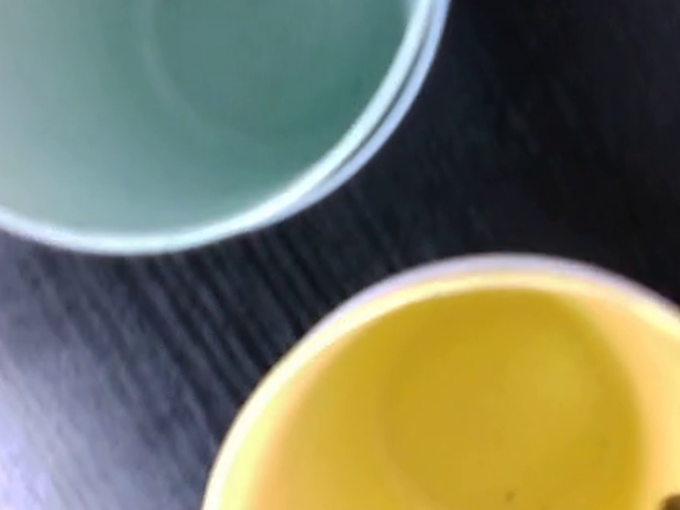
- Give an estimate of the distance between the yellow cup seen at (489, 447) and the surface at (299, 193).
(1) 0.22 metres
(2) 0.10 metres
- (2)
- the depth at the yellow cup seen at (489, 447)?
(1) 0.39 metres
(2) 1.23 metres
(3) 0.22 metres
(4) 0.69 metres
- (3)
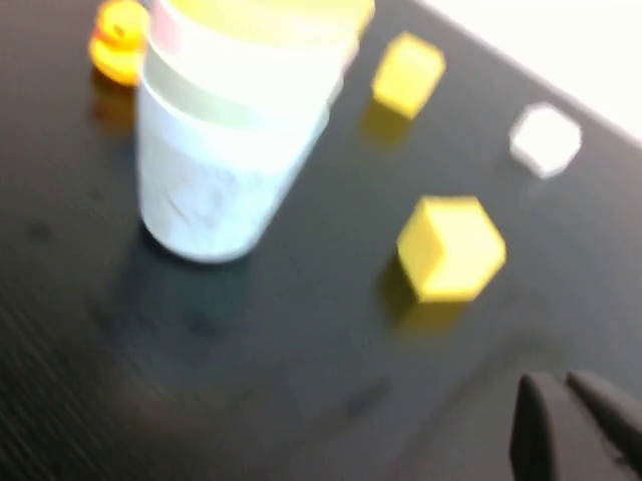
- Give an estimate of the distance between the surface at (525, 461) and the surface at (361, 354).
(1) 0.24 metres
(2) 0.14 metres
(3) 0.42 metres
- (2)
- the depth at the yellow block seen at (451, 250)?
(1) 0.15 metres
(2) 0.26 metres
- (2)
